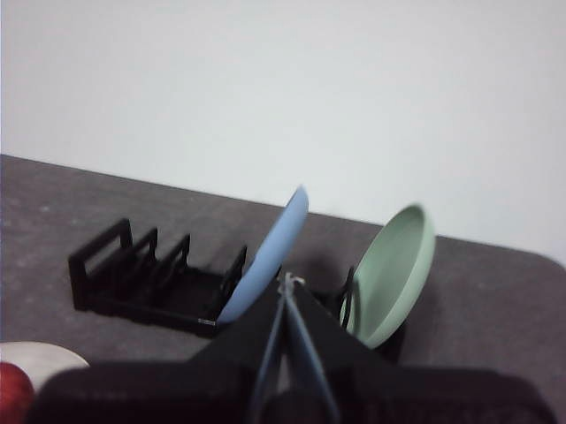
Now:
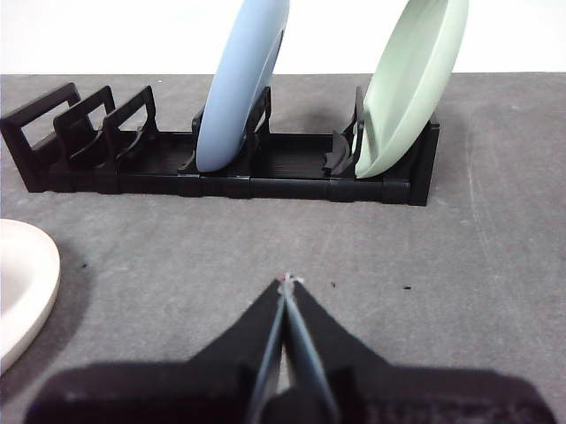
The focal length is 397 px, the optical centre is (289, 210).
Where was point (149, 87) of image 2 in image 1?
[188, 236]
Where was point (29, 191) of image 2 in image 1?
[75, 308]
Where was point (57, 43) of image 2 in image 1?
[111, 151]
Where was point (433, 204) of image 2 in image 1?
hidden
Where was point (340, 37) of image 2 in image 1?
[347, 190]
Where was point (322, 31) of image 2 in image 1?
[333, 183]
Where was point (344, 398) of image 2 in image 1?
on the gripper
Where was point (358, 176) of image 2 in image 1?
hidden
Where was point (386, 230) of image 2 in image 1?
hidden
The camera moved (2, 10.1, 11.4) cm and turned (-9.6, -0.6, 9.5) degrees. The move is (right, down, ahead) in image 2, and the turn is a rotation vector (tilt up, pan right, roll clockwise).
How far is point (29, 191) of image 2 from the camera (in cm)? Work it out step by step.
In image 1: (75, 308)
Lens distortion: small
With the camera's turn undone = (75, 308) rotated by (9.6, 0.6, -9.5) degrees = (100, 272)
Disparity in y = 272 − 191 = 81 px
Pixels from centre = 272 − 210 = 62 px
Depth = (focal length × move down − pixels from centre × move ahead) ÷ disparity = (397 × 10.1 − 62 × 11.4) ÷ 81 = (4009.7 − 706.8) ÷ 81 = 3302.9 ÷ 81 = 40.8 cm
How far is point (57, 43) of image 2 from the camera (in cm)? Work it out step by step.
In image 1: (111, 151)
Lens distortion: small
With the camera's turn undone = (111, 151) rotated by (9.6, 0.6, -9.5) degrees = (97, 113)
Disparity in y = 113 − 43 = 70 px
Pixels from centre = 113 − 210 = -97 px
Depth = (focal length × move down − pixels from centre × move ahead) ÷ disparity = (397 × 10.1 − (-97) × 11.4) ÷ 70 = (4009.7 − (-1105.8)) ÷ 70 = 5115.5 ÷ 70 = 73.1 cm
